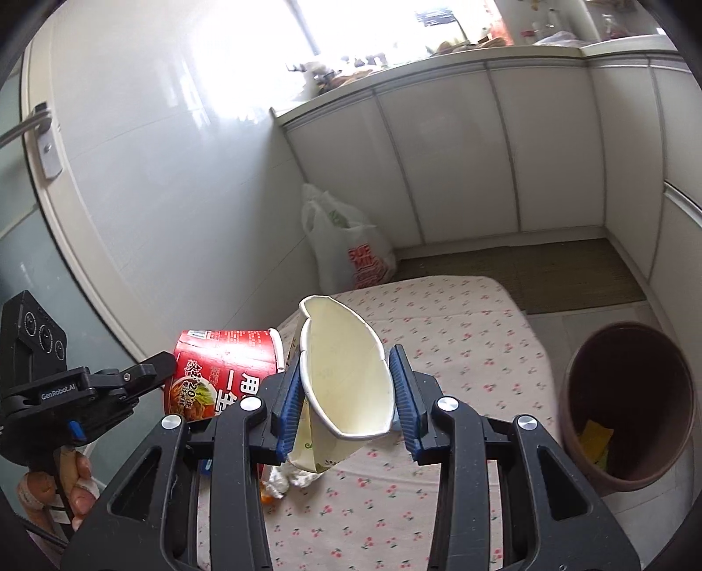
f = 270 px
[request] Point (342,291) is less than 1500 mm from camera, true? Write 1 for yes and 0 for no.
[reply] 1
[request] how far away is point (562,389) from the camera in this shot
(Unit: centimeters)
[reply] It's about 25.3 cm away.
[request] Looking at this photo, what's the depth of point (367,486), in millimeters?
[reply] Looks like 283 mm.
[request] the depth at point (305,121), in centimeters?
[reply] I'd estimate 90.5 cm.
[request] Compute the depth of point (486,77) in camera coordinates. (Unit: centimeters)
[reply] Point (486,77) sits about 59.5 cm away.
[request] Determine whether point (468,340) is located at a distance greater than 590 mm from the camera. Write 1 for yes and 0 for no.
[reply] 0
